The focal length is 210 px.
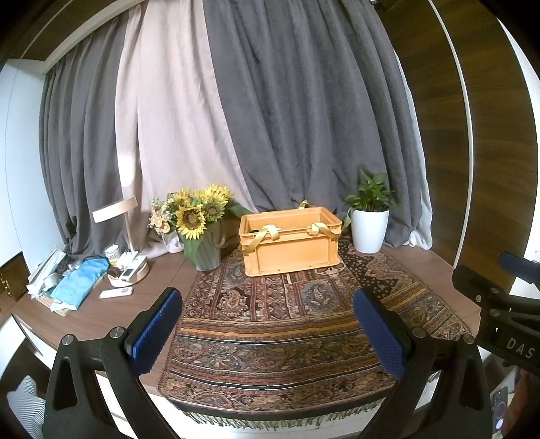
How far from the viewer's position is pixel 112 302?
50.6 centimetres

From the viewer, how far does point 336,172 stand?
77.3cm

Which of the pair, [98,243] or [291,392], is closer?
[291,392]

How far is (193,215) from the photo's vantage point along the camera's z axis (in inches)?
21.28

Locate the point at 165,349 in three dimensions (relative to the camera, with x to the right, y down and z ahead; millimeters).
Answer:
(-224, 262, 357)

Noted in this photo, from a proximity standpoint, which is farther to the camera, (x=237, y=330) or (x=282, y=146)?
(x=282, y=146)

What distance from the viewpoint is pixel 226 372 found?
31.1 cm

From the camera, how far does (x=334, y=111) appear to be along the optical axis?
64.9cm

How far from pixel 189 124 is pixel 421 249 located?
0.970 metres

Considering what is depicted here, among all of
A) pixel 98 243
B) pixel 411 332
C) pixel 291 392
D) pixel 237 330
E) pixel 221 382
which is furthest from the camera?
pixel 98 243

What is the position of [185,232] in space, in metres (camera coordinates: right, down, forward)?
(-0.227, 0.009, 0.540)

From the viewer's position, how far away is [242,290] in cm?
55.4

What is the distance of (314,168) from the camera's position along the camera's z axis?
67.0 centimetres

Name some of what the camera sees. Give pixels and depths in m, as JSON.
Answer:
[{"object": "rug", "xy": [287, 324], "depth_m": 0.420}]

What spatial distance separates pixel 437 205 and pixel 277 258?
1.958 ft

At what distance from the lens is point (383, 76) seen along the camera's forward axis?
18.25 inches

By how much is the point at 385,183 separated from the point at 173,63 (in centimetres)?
90.8

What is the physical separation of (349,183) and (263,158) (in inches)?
13.42
